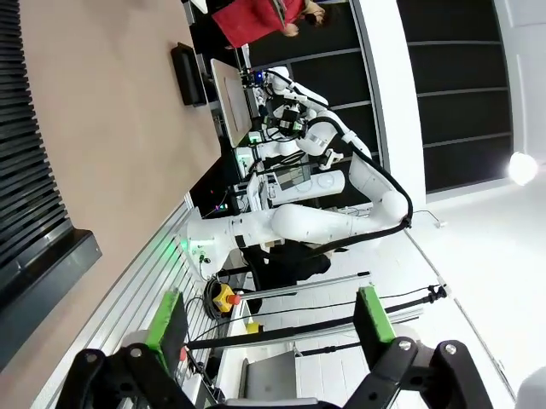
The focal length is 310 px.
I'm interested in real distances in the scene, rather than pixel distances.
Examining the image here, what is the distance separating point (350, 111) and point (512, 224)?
3090mm

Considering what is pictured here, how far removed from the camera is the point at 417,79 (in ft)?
14.01

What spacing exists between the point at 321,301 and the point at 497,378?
222.8 centimetres

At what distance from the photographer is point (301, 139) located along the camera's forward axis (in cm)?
107.0

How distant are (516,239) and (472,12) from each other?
3.77 meters

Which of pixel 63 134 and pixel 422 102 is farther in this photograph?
pixel 422 102

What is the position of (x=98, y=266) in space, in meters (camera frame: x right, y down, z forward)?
(-0.217, 0.071, 0.340)

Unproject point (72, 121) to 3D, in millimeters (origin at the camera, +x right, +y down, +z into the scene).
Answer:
(-256, -112, 326)

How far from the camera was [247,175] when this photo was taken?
2.16 m

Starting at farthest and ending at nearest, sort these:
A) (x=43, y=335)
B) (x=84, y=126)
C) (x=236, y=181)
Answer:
1. (x=236, y=181)
2. (x=84, y=126)
3. (x=43, y=335)

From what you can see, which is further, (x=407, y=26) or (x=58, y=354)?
(x=407, y=26)

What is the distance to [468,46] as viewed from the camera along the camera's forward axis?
393.4 cm

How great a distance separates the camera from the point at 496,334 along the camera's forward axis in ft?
7.42

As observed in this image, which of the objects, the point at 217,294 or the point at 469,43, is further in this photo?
the point at 469,43

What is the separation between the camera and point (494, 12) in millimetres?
3565

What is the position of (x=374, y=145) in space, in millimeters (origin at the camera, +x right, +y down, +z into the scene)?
(1633, -1026, 4710)

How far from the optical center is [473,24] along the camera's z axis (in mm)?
3747

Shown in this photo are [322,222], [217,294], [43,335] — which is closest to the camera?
[43,335]

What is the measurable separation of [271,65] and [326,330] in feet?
14.13

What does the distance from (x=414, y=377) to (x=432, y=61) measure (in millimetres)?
5351

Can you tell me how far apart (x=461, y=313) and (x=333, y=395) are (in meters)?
1.61

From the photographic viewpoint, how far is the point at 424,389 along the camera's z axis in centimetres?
9.5

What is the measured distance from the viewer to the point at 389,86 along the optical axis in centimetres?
410.3
